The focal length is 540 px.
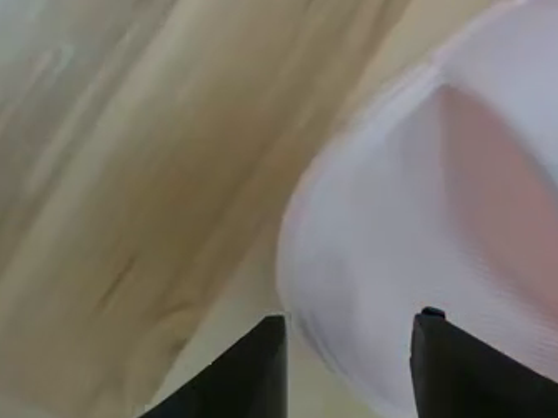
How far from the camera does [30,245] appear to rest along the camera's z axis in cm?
11.9

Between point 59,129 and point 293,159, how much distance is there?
0.174 feet

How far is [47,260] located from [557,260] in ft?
0.407

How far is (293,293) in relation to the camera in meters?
0.134

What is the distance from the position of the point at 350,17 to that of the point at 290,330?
3.16 inches

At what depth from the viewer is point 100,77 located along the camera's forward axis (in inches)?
4.66

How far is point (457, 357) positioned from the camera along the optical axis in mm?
80

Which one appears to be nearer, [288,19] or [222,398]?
[222,398]

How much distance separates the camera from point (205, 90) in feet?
0.411

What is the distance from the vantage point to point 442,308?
0.139 metres

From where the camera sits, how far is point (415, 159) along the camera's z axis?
0.134 metres

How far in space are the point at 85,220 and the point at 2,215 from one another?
17 mm

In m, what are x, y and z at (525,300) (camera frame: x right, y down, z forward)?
(0.067, 0.025, 0.143)

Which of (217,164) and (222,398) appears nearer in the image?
(222,398)

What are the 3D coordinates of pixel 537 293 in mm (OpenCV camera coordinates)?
(70, 23, 142)

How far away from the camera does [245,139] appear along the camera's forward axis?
0.424ft

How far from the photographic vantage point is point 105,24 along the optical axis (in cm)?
11.7

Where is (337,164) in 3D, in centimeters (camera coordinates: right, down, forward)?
(1.4, -1.1, 13.3)

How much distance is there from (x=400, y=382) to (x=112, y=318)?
77 millimetres

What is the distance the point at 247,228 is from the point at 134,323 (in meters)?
0.035
